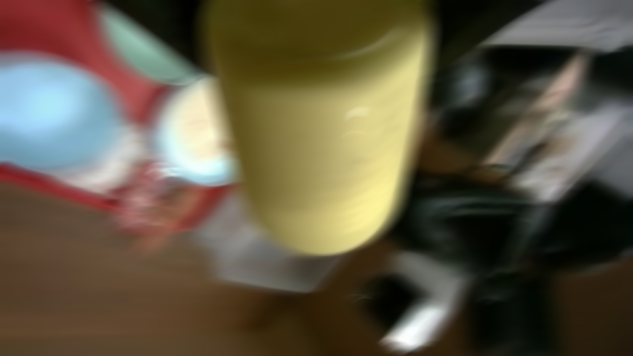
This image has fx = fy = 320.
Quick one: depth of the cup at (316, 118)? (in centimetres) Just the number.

7.7

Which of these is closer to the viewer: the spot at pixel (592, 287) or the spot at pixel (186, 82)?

spot at pixel (186, 82)

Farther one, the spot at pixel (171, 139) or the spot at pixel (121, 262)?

spot at pixel (121, 262)

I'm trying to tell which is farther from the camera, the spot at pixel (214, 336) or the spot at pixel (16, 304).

spot at pixel (214, 336)

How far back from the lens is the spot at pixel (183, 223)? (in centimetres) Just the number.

53.8

